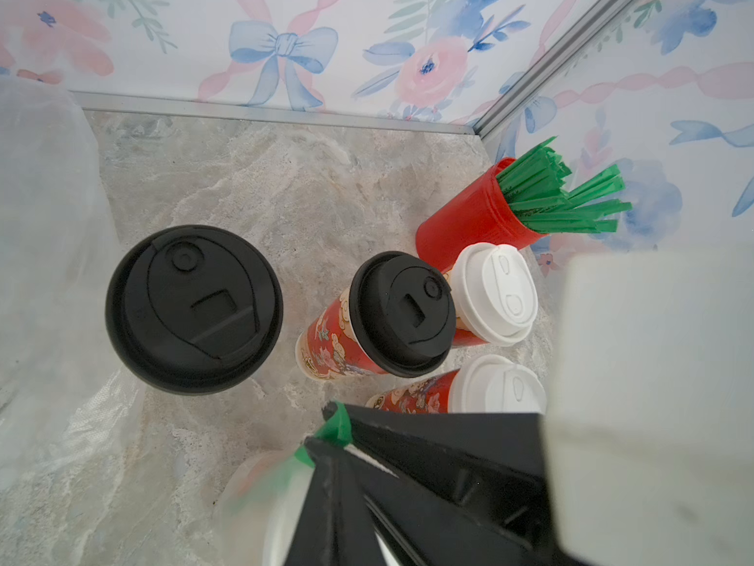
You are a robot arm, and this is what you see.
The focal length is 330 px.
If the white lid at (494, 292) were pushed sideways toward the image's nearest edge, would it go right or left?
Right.
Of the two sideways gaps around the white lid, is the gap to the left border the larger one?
Yes.
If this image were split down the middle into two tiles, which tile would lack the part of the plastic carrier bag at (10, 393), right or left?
Right.
